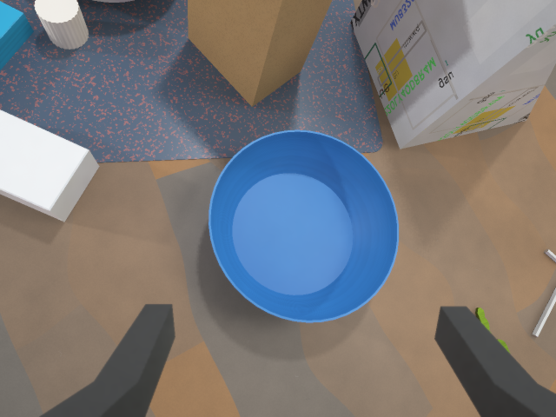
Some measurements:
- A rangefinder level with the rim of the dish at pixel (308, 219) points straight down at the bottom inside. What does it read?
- approximately 0.036 m
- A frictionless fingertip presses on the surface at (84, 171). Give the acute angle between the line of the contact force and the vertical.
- approximately 90 deg
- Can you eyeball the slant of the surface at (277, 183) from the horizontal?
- approximately 0 deg
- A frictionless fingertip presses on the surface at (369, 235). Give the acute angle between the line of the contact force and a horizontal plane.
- approximately 30 deg
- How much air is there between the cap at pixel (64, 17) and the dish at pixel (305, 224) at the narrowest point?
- approximately 0.147 m
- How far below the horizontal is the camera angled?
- approximately 70 deg
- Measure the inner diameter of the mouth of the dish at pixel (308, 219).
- approximately 0.123 m
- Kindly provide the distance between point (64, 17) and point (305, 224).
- approximately 0.217 m
